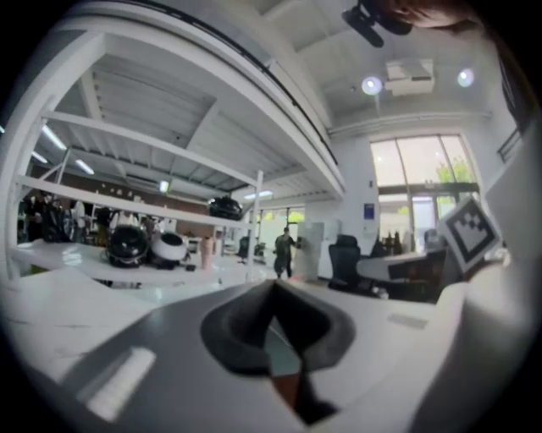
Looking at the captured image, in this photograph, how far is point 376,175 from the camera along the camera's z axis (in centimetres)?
298.3

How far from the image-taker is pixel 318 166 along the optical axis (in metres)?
2.095

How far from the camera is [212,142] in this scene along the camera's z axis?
194.2 cm

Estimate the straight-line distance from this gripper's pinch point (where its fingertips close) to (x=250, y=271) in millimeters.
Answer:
1132

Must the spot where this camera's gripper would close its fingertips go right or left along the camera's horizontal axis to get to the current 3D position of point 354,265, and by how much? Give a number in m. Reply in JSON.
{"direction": "right", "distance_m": 1.083}

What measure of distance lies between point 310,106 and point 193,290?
4769mm

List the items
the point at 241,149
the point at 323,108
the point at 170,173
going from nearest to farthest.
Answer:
the point at 170,173 < the point at 241,149 < the point at 323,108

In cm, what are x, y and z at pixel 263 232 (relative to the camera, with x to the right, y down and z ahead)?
(-33.1, 70.6, 564.6)

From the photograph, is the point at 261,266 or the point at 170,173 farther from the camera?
the point at 261,266

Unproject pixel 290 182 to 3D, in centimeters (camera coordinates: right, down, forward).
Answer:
(55.1, -96.0, 347.6)

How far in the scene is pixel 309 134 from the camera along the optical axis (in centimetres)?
166.6

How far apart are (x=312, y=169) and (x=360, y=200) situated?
2.111 m

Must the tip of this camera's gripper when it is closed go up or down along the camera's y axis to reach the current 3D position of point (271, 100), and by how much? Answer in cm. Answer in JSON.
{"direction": "up", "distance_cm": 141.7}

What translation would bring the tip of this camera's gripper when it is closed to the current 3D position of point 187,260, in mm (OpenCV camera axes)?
(-735, 328, 853)

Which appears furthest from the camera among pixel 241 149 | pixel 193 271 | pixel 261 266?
pixel 261 266

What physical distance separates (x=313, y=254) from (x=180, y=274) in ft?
11.033

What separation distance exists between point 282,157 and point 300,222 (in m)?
2.188

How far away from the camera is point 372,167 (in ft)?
10.003

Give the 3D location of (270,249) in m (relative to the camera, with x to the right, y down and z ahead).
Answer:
(-0.027, 1.374, 5.244)

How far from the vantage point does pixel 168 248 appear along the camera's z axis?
2.441 ft

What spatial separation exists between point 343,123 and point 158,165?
5090 mm

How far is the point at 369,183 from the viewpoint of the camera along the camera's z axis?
3.064 metres

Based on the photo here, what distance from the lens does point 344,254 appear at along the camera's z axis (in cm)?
150.4

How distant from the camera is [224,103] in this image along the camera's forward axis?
0.987 m

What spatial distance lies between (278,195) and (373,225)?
3284mm

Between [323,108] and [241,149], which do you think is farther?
[323,108]

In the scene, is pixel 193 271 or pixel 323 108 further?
pixel 323 108
